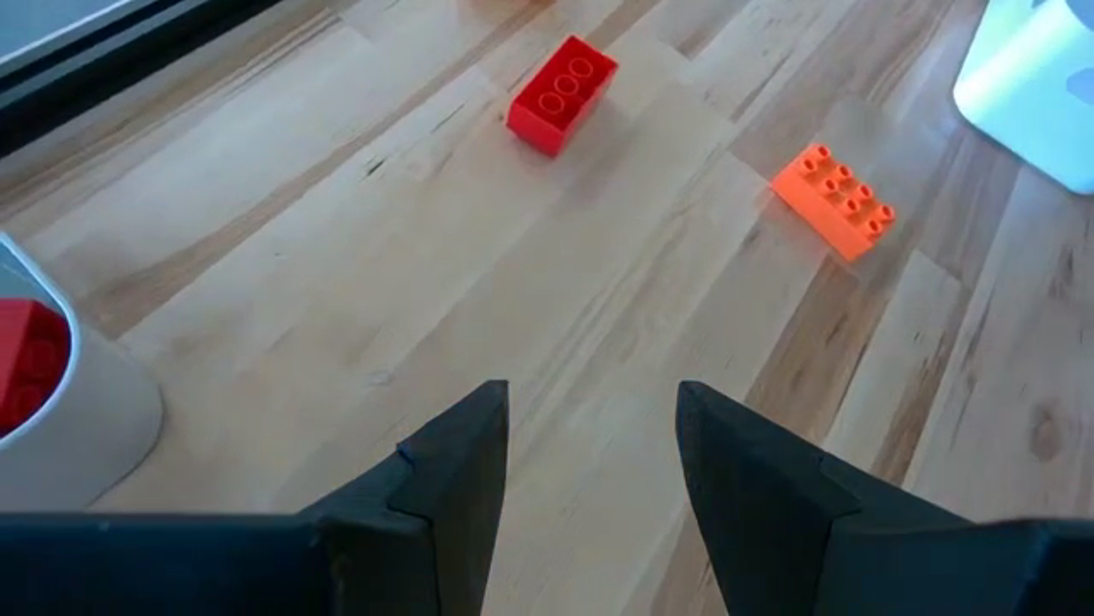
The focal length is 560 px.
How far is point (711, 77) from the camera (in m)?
0.35
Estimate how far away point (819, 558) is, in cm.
6.2
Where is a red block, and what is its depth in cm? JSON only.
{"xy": [556, 101], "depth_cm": 28.5}
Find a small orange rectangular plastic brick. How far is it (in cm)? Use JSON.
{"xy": [838, 204], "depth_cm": 30.6}
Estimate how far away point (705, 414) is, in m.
0.09
